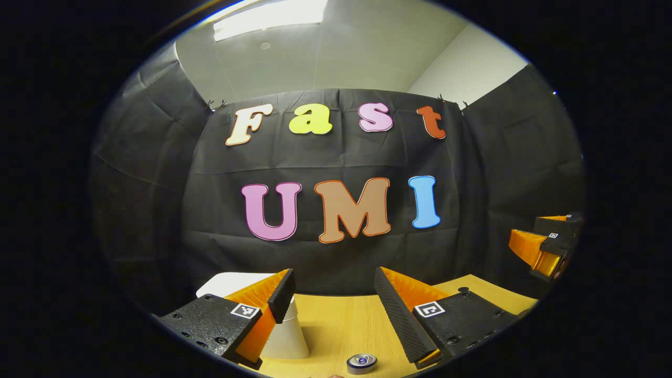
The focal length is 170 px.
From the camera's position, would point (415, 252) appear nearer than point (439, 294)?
No

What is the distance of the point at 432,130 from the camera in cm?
73.5

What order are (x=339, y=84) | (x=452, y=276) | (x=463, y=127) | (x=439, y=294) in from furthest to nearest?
(x=339, y=84) > (x=463, y=127) > (x=452, y=276) > (x=439, y=294)

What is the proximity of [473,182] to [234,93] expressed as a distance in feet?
9.502

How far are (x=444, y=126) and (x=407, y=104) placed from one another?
10.50 inches

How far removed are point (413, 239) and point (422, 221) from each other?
104 mm

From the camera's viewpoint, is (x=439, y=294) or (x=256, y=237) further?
(x=256, y=237)

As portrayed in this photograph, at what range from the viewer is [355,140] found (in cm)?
76.3

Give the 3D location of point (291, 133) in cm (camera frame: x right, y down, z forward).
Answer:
(-22.6, -33.1, 78.0)

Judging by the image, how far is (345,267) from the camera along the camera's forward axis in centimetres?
68.1

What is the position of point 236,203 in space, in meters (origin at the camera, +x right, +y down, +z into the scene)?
(-0.481, 0.069, 0.700)

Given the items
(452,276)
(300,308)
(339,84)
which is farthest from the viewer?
(339,84)

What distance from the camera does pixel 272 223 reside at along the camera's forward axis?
0.701 meters

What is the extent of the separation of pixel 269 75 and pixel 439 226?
2444mm

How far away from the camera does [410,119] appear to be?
0.763 metres

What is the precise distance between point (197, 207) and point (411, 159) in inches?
44.93

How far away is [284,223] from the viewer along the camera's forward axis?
0.693 meters

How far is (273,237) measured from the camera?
0.687 metres

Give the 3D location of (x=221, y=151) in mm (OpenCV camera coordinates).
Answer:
(-637, -246, 746)

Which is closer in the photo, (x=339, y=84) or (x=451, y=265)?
(x=451, y=265)

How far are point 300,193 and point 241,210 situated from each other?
1.012 ft

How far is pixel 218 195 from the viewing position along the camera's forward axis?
697mm

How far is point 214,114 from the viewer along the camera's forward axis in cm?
81.8
